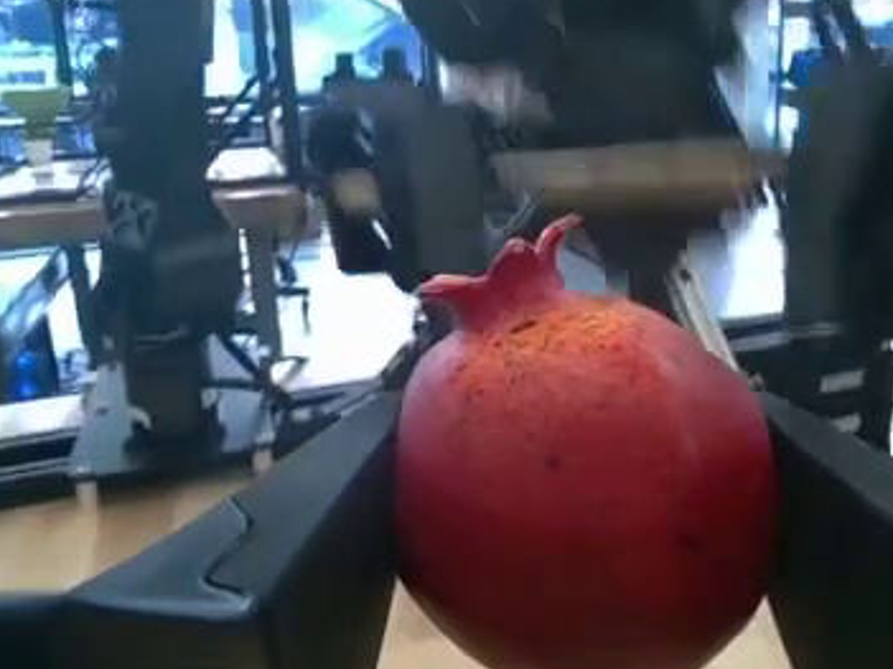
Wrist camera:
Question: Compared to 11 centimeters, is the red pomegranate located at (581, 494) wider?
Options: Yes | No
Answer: No

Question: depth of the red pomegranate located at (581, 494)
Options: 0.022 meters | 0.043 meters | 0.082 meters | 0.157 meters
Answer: 0.082 meters

